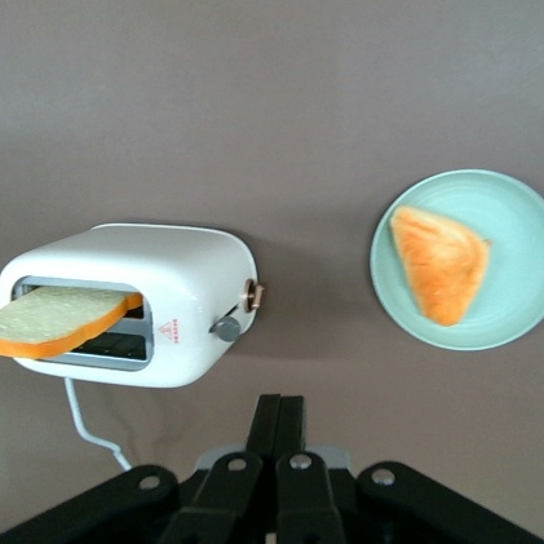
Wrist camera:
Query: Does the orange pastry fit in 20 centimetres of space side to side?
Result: Yep.
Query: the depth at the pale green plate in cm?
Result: 52.7 centimetres.
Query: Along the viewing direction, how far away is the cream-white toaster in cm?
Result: 44.7 centimetres.
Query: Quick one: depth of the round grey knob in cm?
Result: 46.5 centimetres.
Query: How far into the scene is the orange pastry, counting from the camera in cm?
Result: 52.0 centimetres.
